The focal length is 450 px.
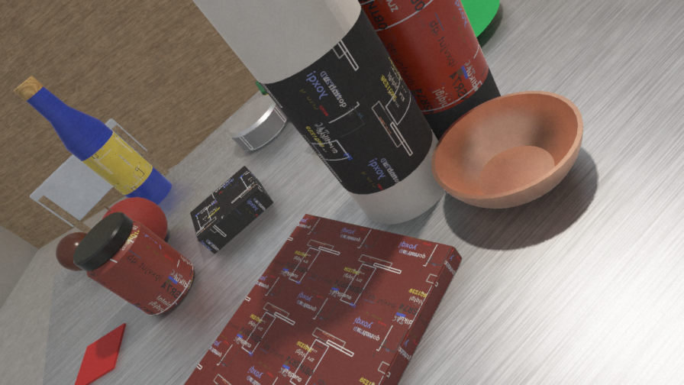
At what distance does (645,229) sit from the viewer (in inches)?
10.18

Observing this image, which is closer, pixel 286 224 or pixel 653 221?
pixel 653 221

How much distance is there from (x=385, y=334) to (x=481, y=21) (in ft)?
1.21

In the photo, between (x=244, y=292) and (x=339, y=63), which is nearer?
(x=339, y=63)

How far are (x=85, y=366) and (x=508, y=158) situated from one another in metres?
0.48

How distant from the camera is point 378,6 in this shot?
319mm

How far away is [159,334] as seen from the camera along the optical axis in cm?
45.5

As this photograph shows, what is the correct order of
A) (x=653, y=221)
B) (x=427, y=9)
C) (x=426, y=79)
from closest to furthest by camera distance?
(x=653, y=221), (x=427, y=9), (x=426, y=79)

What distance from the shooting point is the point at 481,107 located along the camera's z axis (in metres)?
0.35

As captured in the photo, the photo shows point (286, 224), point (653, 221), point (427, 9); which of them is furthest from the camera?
point (286, 224)

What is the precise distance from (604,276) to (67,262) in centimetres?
65.6

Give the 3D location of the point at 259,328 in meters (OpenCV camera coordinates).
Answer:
(-0.066, 0.109, 0.358)

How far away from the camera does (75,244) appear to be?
0.63m

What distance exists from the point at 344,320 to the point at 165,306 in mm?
238

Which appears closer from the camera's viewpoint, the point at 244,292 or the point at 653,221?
the point at 653,221

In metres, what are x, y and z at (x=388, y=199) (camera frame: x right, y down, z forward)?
(0.036, 0.006, 0.354)

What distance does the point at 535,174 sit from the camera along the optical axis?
32.3 centimetres

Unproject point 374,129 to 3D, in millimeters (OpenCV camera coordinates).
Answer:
(23, -44, 313)

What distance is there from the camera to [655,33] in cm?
35.7

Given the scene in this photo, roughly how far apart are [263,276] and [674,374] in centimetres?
29.5

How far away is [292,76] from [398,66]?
10.7 centimetres

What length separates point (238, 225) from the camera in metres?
0.50

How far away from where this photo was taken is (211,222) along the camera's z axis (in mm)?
493
